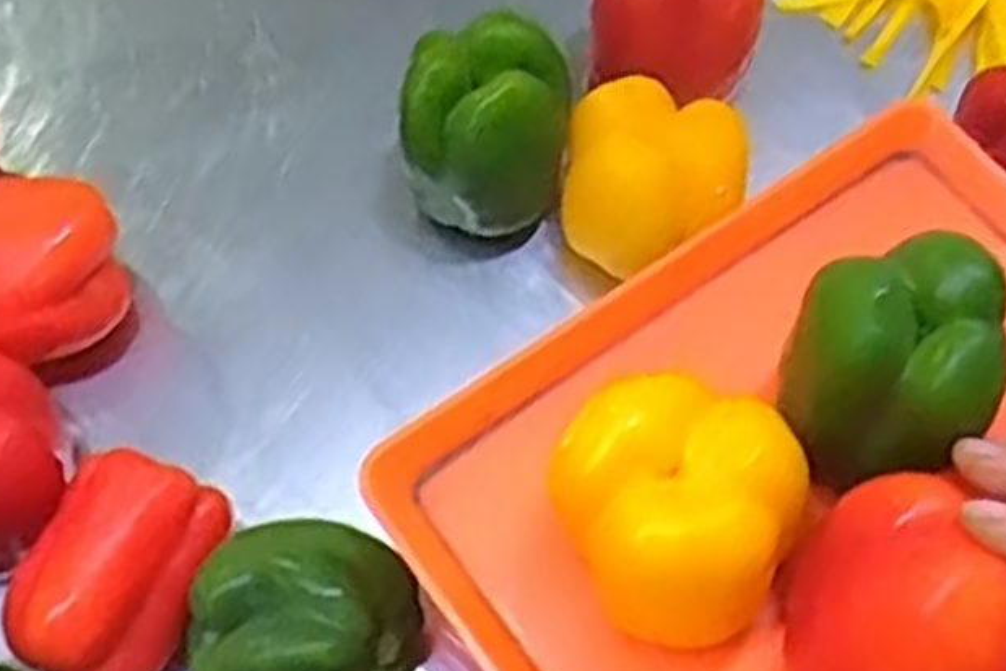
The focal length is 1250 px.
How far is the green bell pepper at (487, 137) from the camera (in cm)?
60.4
